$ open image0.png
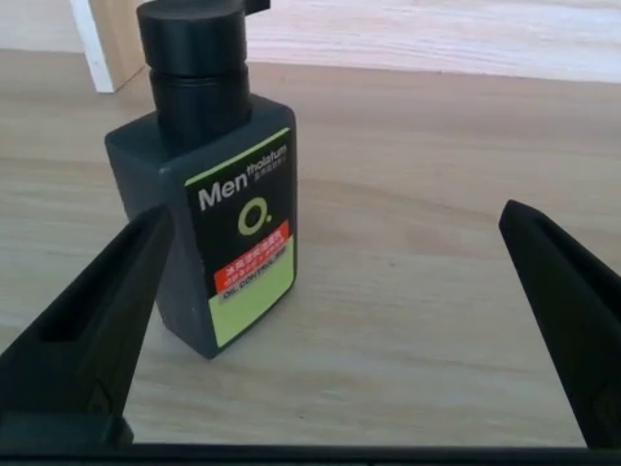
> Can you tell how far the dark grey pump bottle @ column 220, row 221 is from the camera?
6.1 inches
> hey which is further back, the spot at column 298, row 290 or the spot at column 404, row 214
the spot at column 404, row 214
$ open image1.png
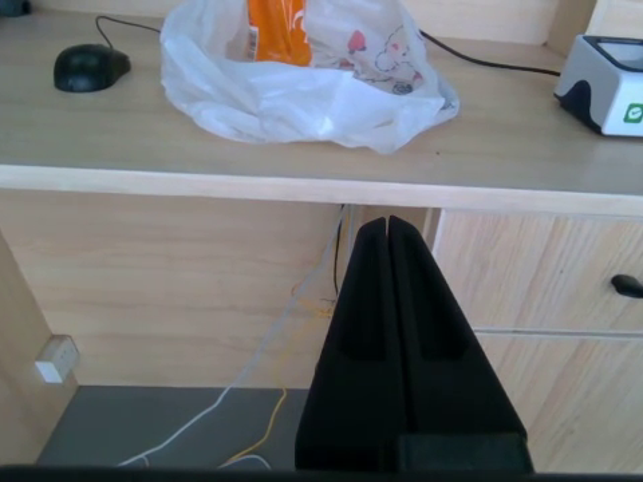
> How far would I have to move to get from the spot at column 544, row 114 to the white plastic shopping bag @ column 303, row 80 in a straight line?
11.6 inches
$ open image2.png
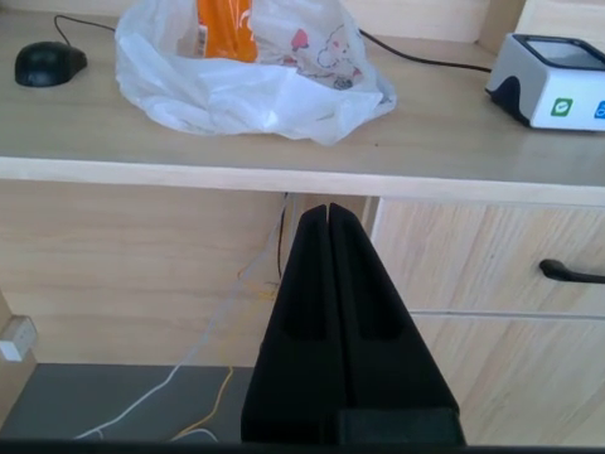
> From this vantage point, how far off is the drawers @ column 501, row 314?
16.6 inches
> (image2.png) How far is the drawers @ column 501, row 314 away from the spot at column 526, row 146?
6.7 inches
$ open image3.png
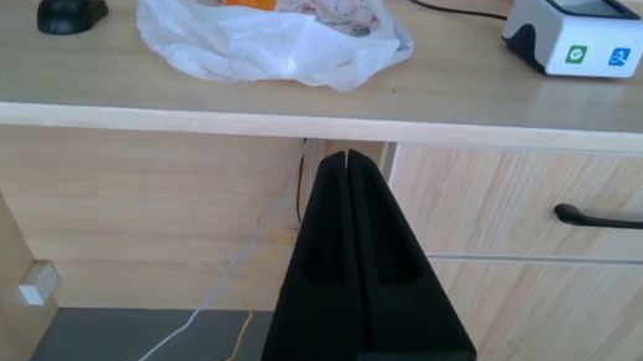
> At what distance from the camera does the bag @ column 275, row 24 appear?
10.1 inches
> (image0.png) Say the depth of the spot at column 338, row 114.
14.5 inches
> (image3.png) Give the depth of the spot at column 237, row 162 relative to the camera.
34.3 inches
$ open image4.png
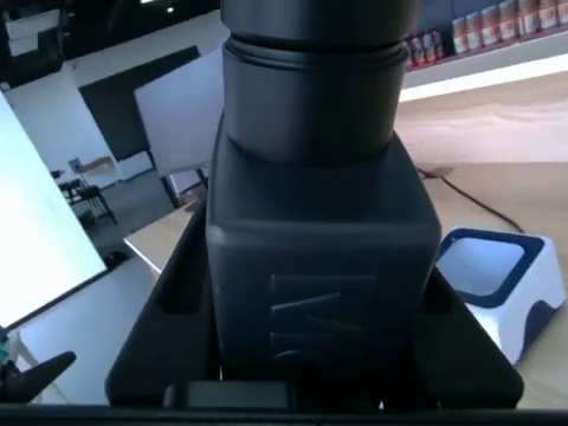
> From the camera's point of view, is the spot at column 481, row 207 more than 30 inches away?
no
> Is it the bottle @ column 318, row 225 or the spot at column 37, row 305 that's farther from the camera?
the spot at column 37, row 305
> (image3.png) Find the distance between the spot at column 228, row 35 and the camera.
10.2 inches
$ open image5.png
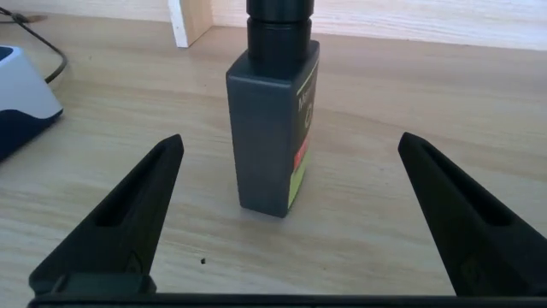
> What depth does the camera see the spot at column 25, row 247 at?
6.7 inches
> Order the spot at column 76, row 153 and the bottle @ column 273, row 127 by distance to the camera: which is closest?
the bottle @ column 273, row 127
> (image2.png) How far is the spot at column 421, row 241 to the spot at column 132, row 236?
28.5 inches
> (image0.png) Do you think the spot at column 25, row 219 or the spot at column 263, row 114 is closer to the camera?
the spot at column 263, row 114
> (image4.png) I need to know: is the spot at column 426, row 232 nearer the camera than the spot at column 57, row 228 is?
yes
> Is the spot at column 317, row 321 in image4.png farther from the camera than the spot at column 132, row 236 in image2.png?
no
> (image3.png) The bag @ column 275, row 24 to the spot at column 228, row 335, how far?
41.1 inches
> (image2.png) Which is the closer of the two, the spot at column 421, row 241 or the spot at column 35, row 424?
the spot at column 421, row 241
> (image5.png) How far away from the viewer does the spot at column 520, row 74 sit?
13.4 inches
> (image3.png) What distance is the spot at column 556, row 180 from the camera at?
14.0 inches
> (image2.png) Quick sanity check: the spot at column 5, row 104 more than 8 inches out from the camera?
yes
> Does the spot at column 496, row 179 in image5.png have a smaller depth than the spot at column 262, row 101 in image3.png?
yes
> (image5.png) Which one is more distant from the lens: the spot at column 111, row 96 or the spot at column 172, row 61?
the spot at column 172, row 61
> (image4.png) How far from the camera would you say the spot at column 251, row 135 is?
2.7 inches
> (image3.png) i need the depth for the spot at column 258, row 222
38.7 inches
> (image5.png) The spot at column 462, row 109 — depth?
11.3 inches
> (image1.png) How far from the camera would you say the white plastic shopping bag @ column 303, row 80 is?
10.2 inches
